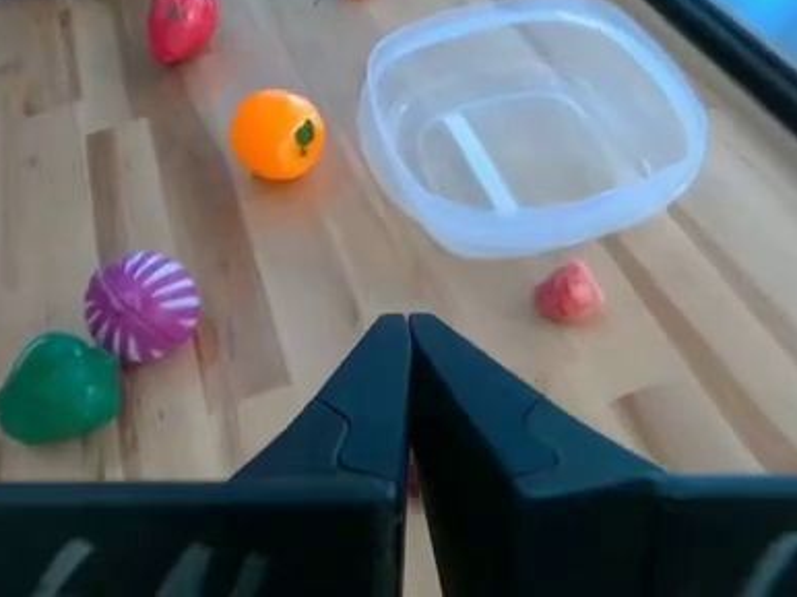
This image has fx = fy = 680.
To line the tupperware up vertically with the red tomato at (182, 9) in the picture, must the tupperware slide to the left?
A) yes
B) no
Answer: A)
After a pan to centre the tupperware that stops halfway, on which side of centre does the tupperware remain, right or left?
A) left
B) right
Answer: B)
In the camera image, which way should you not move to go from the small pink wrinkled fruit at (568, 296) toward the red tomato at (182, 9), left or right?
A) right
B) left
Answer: A)
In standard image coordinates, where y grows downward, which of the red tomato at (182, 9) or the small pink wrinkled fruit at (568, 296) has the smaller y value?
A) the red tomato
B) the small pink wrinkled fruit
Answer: A)
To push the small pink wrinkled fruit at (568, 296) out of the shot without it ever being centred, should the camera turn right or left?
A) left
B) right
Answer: A)
